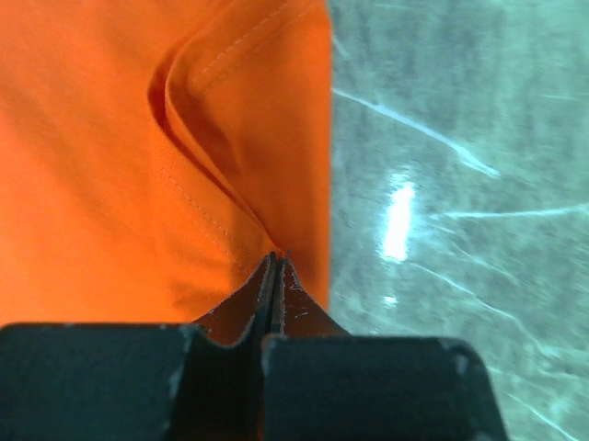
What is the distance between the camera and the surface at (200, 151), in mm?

141 mm.

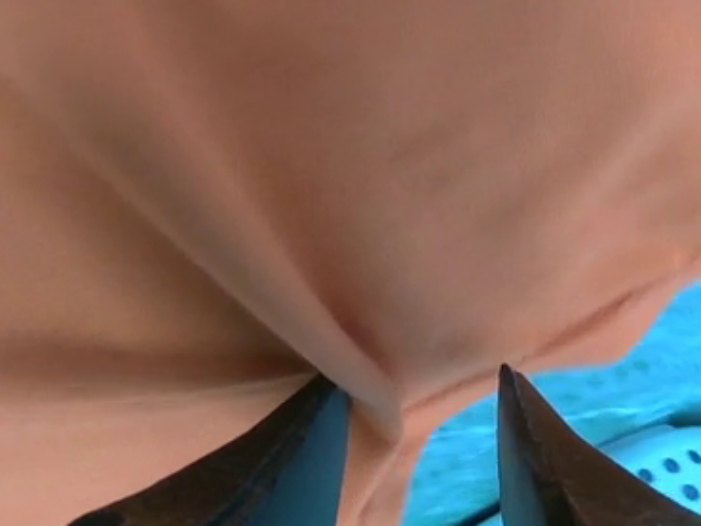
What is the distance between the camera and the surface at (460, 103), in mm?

109 mm.

